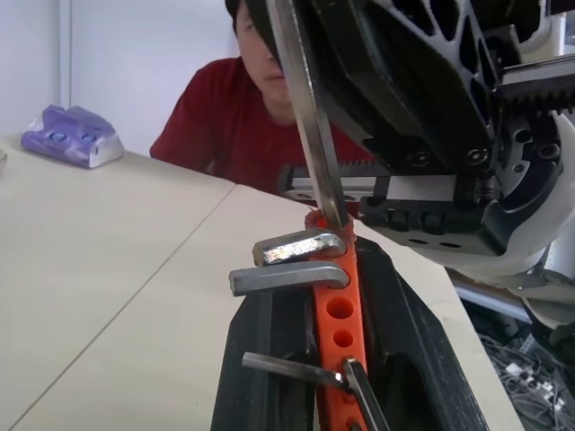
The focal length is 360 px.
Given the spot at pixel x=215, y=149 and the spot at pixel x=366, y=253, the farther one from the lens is the spot at pixel x=215, y=149.
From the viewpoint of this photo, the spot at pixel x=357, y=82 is 6.4 centimetres away.
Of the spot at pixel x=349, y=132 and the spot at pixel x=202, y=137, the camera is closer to the spot at pixel x=349, y=132.
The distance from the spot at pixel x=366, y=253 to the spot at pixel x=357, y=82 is 3.6 centimetres.
